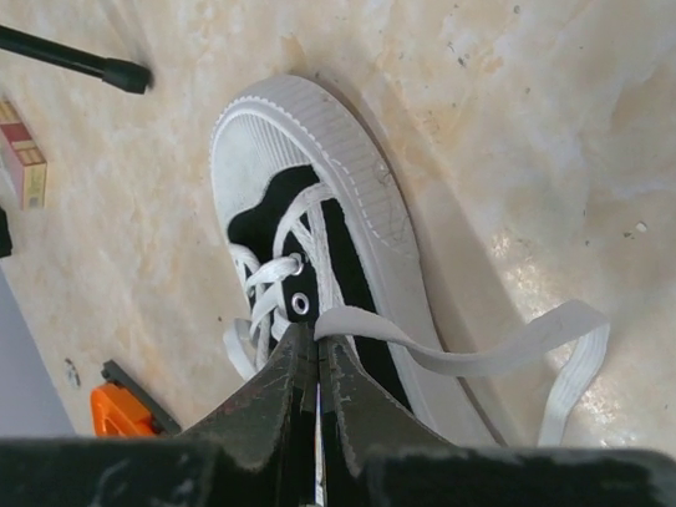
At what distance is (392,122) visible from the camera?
0.726 ft

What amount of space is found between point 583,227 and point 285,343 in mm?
113

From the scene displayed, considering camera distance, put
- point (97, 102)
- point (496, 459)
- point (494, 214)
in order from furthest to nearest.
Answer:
point (97, 102), point (494, 214), point (496, 459)

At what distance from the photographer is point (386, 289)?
0.681 ft

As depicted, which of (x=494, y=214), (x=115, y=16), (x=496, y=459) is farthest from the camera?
(x=115, y=16)

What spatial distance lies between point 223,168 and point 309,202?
5.7 cm

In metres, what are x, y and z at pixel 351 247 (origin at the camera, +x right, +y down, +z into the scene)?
(0.005, -0.002, 0.206)

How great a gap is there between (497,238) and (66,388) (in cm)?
66.9

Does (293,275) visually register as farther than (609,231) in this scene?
Yes

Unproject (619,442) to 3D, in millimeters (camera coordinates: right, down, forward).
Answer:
(100, 68, 191)

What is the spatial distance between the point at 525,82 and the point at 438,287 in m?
0.088

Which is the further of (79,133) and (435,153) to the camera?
(79,133)

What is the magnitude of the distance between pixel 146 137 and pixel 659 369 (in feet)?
1.065

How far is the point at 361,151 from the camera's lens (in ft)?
0.713

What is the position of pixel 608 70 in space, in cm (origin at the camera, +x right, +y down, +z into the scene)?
(8.1, -5.5, 16.2)

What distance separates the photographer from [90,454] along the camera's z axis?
33 millimetres

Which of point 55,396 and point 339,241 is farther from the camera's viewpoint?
point 55,396

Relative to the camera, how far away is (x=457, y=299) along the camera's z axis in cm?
22.4

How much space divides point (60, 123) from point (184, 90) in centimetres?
21.1

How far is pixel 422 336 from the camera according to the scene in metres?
0.220

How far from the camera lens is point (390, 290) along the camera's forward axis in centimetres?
20.8

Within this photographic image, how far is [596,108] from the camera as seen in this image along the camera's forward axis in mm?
167

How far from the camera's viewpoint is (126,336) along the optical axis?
49.4cm
